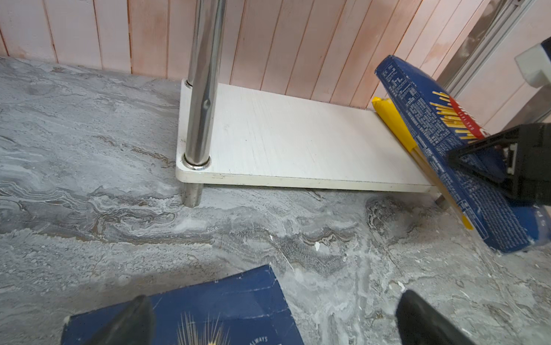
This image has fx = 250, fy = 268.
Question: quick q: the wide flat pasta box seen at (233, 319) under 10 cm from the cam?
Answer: No.

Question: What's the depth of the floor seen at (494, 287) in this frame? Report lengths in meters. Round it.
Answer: ~0.38 m.

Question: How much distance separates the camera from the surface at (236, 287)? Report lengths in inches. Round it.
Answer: ~7 in.

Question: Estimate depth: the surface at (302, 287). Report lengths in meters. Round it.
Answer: ~0.28 m.

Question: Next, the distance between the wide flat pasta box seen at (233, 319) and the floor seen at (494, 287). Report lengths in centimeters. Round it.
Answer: ~41 cm.

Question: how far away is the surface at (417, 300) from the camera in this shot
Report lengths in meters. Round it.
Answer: ~0.09 m.

